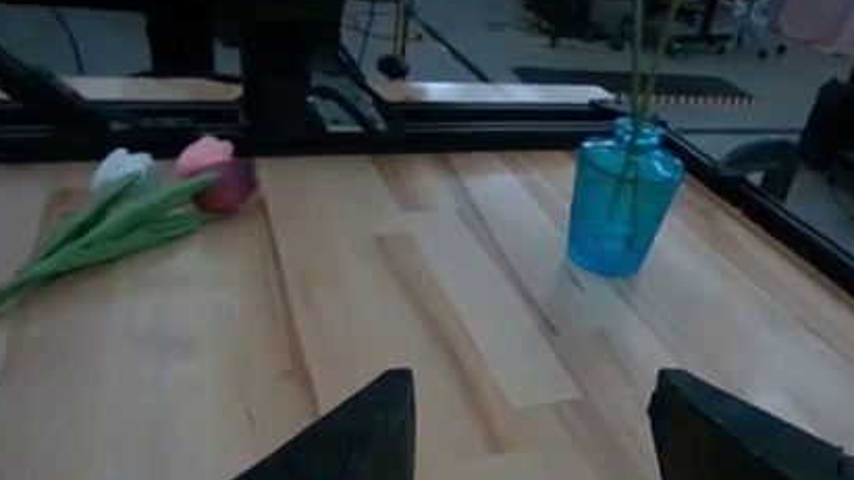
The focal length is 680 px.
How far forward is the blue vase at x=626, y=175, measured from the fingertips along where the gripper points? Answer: 32.4 centimetres
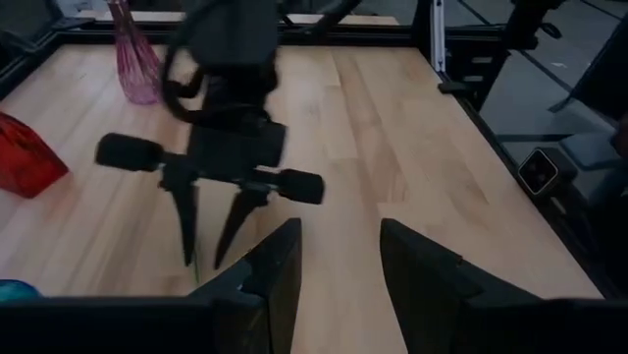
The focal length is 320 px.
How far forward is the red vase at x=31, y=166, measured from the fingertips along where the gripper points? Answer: 23.7 centimetres
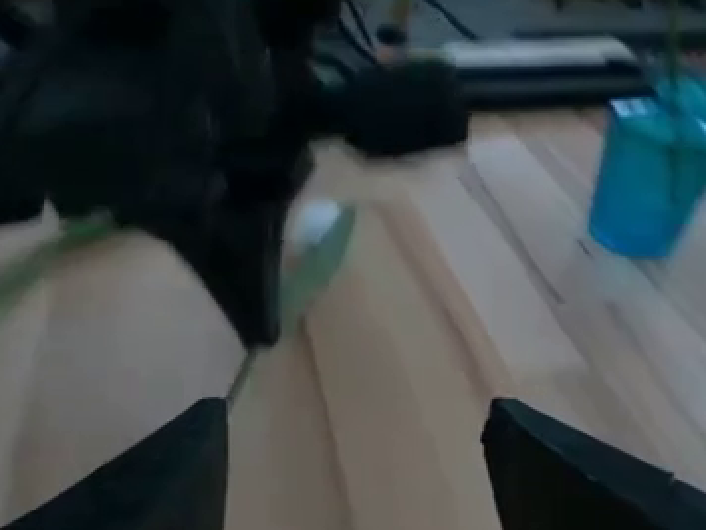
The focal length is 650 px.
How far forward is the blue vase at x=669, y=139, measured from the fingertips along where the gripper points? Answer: 27.2 centimetres
